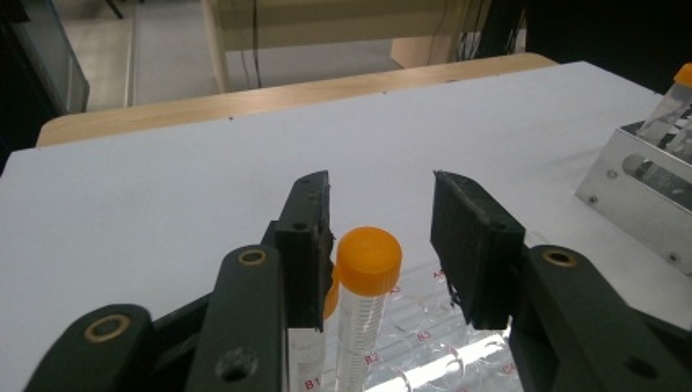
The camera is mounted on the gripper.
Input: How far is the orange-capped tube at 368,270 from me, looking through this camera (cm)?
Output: 11 cm
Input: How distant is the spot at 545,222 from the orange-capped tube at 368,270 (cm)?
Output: 26 cm
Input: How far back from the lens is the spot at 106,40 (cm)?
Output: 242 cm
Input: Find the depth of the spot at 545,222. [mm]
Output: 303 mm
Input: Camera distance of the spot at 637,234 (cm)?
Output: 29 cm
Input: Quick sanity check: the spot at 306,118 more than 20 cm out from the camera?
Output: Yes
